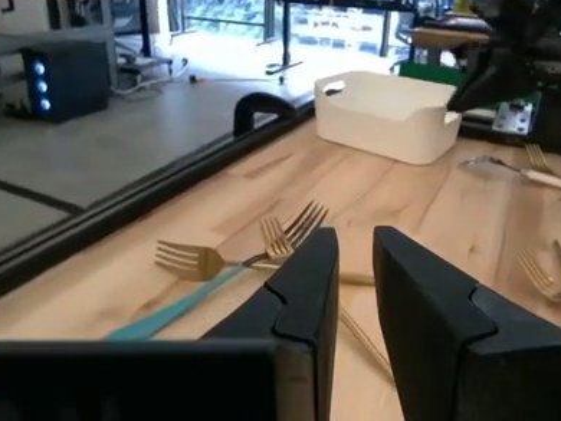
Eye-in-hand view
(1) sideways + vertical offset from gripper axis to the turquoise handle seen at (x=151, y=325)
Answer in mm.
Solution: The gripper should go 122 mm to the left and 159 mm down.
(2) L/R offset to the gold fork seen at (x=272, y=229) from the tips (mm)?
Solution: It comes to 45 mm to the left.
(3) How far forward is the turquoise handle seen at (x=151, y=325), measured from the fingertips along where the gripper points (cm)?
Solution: 16.9 cm along the approach axis.
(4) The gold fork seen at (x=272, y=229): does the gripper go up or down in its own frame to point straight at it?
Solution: For pointing at the gold fork seen at (x=272, y=229), the required vertical shift in the gripper frame is down.
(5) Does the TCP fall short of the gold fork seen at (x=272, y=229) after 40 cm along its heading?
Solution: Nope.
